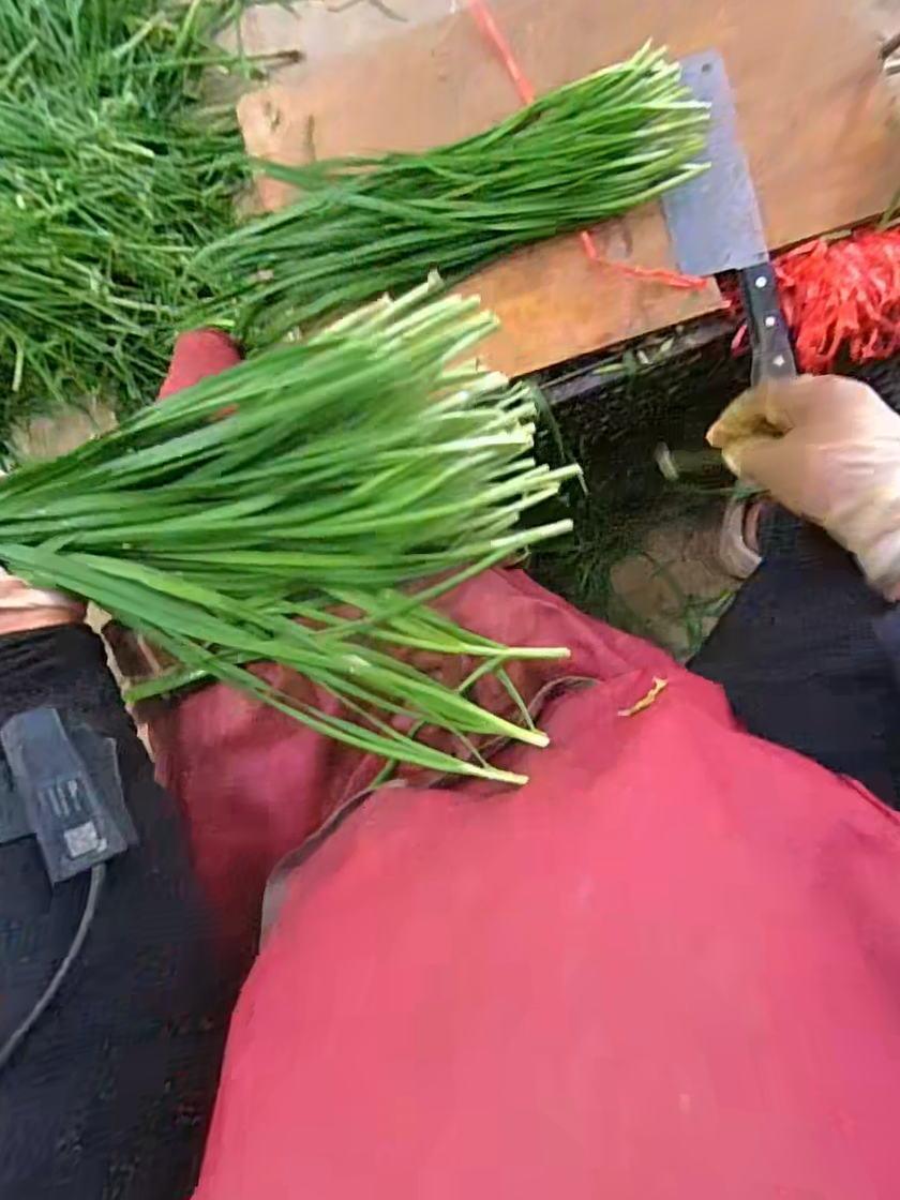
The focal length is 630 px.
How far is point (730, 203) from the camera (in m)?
0.488
